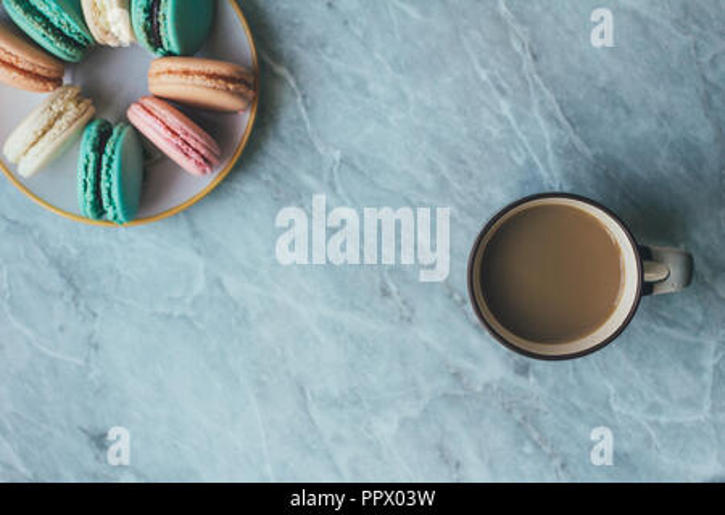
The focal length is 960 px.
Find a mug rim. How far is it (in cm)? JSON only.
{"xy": [571, 354], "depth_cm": 43.7}
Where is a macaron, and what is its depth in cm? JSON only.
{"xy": [203, 84], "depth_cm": 43.9}
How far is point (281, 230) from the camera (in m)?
0.48
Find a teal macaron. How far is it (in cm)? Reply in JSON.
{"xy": [110, 173], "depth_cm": 44.0}
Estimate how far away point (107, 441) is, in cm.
49.0
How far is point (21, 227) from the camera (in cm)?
48.2
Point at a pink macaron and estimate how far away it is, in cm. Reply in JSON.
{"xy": [176, 135], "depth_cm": 44.6}
